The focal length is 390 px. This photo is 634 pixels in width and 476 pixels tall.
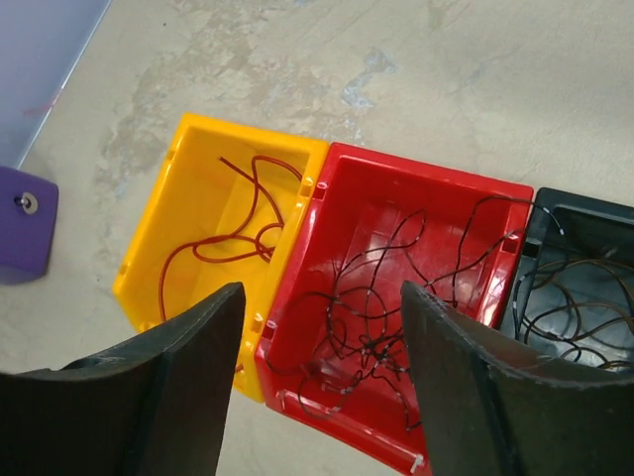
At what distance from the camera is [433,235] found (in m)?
0.285

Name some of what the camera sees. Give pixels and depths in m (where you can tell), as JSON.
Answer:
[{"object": "yellow bin", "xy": [198, 170], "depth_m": 0.300}, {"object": "reddish-brown cable", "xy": [238, 233]}, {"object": "black bin", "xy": [584, 209], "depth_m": 0.193}, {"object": "red bin", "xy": [416, 188], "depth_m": 0.241}]

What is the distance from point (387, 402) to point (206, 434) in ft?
0.638

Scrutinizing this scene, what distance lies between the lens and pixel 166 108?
1.304ft

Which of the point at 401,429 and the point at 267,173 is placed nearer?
the point at 401,429

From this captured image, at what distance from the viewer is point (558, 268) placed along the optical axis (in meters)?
0.258

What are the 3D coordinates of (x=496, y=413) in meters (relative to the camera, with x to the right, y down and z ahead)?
(0.030, 0.030, 0.068)

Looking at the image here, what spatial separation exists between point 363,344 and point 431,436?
0.179 m

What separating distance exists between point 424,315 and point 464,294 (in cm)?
17.2

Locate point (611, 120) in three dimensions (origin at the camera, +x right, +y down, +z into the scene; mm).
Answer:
(201, -87, 270)

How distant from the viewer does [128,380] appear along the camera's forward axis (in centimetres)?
6.3

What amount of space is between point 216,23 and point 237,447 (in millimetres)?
403

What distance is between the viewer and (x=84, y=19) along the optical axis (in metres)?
0.493

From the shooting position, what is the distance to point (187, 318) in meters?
0.104

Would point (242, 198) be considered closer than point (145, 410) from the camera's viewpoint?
No

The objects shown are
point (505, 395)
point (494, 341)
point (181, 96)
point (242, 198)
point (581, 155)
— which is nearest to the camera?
point (505, 395)

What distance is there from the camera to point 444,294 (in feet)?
0.909

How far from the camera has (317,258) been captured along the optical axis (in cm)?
25.2
